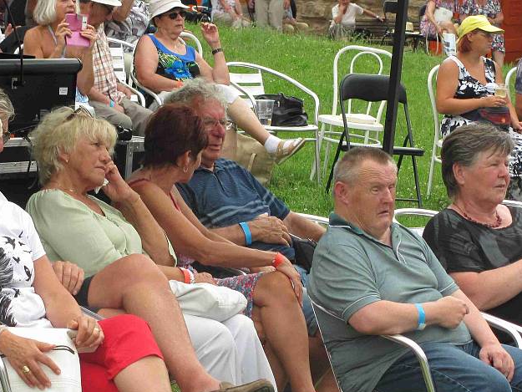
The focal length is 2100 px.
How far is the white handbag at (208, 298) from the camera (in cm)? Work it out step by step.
Edges: (170, 288), (246, 305)
Real size ~ 28.0 cm
Size in pixels = sqrt((246 - 170)**2 + (305 - 288)**2) = 78 px
Depth = focal length * real size / size in pixels = 2100 * 28.0 / 78 = 753.8 cm
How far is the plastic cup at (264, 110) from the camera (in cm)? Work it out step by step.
Edges: (264, 98), (264, 125)
Real size ~ 20.4 cm
Size in pixels = 125 - 98 = 27 px
Depth = focal length * real size / size in pixels = 2100 * 20.4 / 27 = 1586.7 cm
